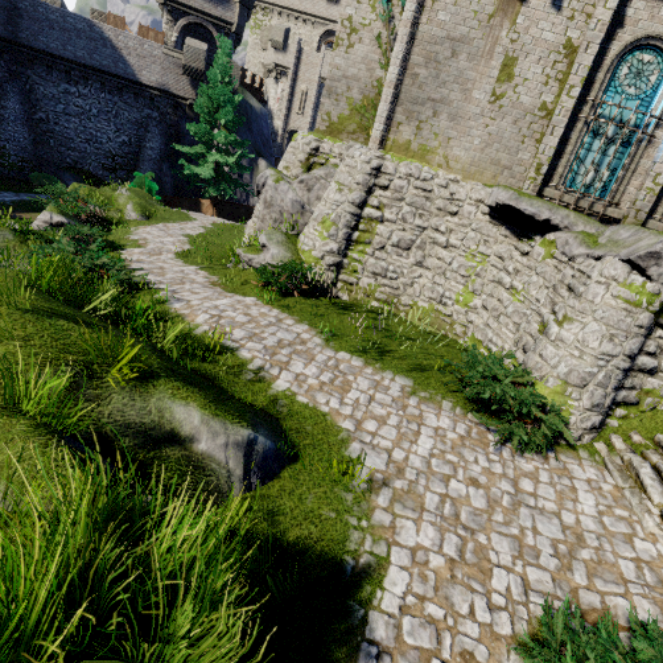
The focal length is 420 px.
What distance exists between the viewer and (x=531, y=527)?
19.0 feet

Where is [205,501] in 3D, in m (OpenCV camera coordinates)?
(-1.44, 1.97, 4.89)

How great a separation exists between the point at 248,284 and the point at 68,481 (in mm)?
10203

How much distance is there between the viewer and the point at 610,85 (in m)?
11.3

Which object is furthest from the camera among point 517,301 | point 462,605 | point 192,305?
point 517,301

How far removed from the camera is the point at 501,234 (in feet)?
38.5

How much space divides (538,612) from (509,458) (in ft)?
9.37

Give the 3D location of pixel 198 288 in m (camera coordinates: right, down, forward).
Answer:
(-3.50, -1.10, 11.71)

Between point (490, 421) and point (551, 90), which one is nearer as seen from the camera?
point (490, 421)

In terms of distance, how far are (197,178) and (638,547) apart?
31.6m

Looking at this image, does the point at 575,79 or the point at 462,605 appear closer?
the point at 462,605

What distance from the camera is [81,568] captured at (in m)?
2.86

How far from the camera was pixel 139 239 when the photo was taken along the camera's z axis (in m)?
16.3

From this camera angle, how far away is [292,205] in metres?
14.9

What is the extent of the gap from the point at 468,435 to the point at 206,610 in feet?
19.4

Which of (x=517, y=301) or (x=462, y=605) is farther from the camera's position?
(x=517, y=301)

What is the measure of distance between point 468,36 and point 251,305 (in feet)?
31.2

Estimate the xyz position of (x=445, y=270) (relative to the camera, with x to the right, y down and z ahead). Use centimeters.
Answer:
(350, -183, 1273)

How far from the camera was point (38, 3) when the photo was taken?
28565 millimetres

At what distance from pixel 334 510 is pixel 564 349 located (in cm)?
572

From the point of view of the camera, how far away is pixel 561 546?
5584 mm

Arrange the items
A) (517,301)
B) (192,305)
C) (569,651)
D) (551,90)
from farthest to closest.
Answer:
1. (551,90)
2. (517,301)
3. (192,305)
4. (569,651)

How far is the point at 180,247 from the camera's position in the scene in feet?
54.3
